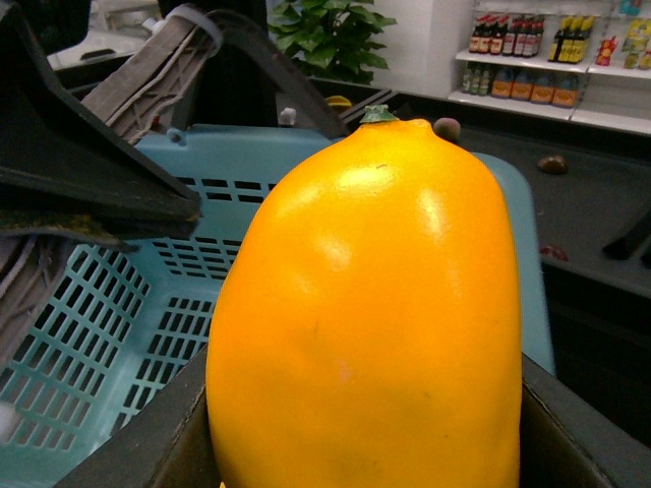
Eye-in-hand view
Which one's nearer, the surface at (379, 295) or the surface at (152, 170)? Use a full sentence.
Of the surface at (152, 170) and the surface at (379, 295), the one nearer the lens is the surface at (379, 295).
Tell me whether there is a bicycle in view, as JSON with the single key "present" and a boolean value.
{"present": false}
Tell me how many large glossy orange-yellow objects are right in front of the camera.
one
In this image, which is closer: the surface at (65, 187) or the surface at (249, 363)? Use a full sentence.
Of the two, the surface at (65, 187) and the surface at (249, 363), the one nearest the camera is the surface at (249, 363).
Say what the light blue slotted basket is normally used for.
holding or carrying items
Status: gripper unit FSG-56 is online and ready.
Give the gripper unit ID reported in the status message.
FSG-56
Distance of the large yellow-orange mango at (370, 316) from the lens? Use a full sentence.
The z-distance from the camera to the large yellow-orange mango at (370, 316) is 6.2 cm.
